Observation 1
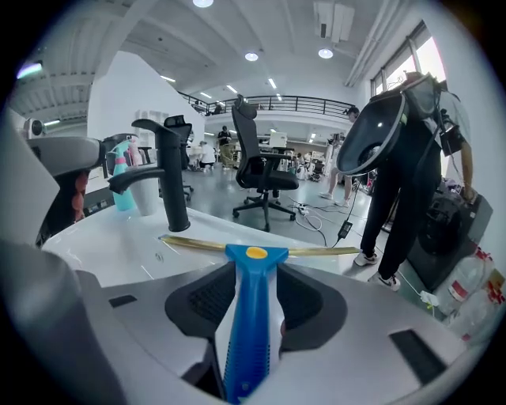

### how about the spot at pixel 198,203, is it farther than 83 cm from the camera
yes

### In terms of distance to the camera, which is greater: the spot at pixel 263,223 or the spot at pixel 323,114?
the spot at pixel 323,114

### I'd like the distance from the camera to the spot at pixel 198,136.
443 cm

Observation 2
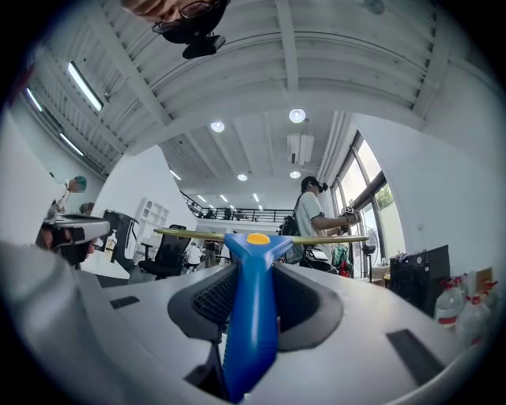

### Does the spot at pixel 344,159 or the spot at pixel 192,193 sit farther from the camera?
the spot at pixel 192,193

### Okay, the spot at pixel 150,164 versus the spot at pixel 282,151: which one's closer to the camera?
the spot at pixel 150,164

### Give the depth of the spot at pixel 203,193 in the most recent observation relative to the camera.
820 cm

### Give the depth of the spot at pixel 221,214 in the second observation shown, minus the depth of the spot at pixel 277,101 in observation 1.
331 cm

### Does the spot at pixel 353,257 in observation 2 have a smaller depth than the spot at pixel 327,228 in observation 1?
no

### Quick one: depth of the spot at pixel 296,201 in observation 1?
189 cm

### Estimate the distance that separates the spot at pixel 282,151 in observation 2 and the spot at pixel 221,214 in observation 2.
567 cm

